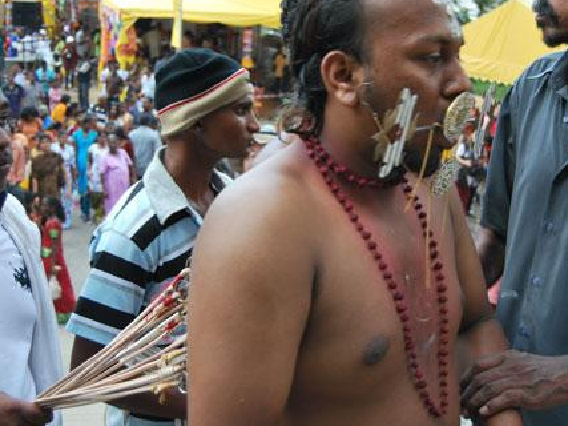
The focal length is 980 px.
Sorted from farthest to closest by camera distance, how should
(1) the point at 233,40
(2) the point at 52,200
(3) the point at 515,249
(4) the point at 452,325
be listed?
1. (1) the point at 233,40
2. (2) the point at 52,200
3. (3) the point at 515,249
4. (4) the point at 452,325

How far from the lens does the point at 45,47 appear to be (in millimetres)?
25811

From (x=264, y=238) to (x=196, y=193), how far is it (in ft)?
5.05

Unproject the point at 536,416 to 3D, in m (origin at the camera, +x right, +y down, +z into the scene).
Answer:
(0.66, 0.53, 2.56)

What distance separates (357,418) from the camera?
1.79 meters

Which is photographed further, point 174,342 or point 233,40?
point 233,40

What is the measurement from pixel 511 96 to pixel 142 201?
1.15 m

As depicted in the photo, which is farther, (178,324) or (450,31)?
(178,324)

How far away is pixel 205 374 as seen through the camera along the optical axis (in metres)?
1.63

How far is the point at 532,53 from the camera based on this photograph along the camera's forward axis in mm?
15558

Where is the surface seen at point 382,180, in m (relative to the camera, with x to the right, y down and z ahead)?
(0.19, -0.06, 1.91)

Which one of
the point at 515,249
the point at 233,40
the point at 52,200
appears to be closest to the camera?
the point at 515,249

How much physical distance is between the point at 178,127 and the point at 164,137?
0.30 feet

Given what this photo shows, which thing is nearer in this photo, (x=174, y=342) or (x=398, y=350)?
(x=398, y=350)

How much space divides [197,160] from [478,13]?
24877mm

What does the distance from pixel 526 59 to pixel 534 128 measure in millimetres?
13432

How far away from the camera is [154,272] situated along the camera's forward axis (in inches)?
115

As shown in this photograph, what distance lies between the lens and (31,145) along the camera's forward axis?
12132 millimetres

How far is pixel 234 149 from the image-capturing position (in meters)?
3.20

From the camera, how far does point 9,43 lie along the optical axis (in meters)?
25.0

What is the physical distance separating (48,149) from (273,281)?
33.9ft

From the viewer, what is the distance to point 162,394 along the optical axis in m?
2.02

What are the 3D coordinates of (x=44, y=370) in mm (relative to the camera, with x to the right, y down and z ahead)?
(-649, 427, 2682)
